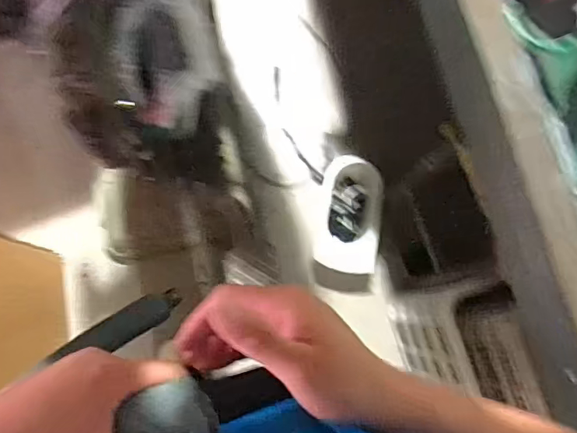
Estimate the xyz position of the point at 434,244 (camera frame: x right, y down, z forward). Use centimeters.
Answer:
(34.2, 6.8, 121.2)

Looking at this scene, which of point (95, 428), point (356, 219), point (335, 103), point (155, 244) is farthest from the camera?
point (335, 103)

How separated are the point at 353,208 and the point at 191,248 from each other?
1.590 feet

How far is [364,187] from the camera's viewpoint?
1.439 metres

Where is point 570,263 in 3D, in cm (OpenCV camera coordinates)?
(30.9, 5.2, 58.0)

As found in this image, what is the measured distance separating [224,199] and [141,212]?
0.241m

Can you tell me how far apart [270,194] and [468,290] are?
601 millimetres

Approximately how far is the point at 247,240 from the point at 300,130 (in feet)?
1.427

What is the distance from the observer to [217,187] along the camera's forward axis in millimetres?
1240

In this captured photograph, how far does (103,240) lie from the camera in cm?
133.2

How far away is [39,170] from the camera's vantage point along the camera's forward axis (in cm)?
146.5

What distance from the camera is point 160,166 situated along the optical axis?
4.118 ft

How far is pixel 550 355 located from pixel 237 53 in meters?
1.270

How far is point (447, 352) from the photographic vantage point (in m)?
1.129

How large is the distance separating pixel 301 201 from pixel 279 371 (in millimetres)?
1156

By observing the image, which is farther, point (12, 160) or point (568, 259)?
point (12, 160)

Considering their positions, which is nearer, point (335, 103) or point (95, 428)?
point (95, 428)

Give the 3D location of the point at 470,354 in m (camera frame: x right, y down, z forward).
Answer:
(0.369, 0.282, 1.049)

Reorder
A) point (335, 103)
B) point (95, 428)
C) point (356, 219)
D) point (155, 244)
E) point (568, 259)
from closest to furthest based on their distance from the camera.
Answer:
point (95, 428) < point (568, 259) < point (155, 244) < point (356, 219) < point (335, 103)

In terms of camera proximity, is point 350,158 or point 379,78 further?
point 379,78

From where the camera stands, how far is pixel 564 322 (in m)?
0.582

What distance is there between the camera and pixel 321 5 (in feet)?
5.214

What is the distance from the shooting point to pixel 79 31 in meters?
0.516
